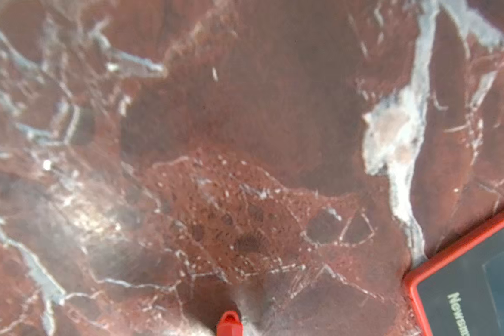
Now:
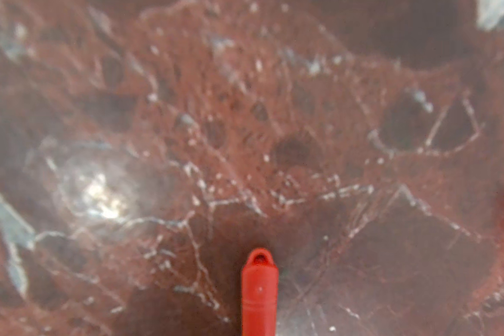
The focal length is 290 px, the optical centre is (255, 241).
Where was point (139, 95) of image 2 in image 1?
[148, 209]
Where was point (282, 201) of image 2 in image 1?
[243, 274]
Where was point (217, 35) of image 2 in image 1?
[200, 177]
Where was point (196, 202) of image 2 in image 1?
[182, 274]
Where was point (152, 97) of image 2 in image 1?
[157, 210]
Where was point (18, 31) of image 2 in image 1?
[74, 173]
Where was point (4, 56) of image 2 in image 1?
[63, 186]
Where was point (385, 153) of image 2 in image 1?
[312, 245]
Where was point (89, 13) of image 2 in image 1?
[120, 164]
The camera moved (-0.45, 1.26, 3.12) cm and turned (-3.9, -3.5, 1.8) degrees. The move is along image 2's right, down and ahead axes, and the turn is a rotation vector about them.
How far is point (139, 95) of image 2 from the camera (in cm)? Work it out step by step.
In image 1: (148, 209)
Lens distortion: small, but non-square pixels can throw off triangulation
Estimated depth ≈ 5.6 cm
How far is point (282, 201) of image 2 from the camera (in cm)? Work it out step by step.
In image 1: (243, 274)
Lens distortion: small
Corrected for the turn = (243, 274) rotated by (3.9, 3.5, -1.8) degrees = (261, 254)
Shift in y = 254 - 201 = 53 px
Pixels from centre = 254 - 241 = 13 px
Depth = (focal length × move down - pixels from centre × move ahead) / shift = (290 × 1.26 - 13 × 3.12) / 53 = (365.4 - 40.56) / 53 = 324.84 / 53 = 6.1 cm
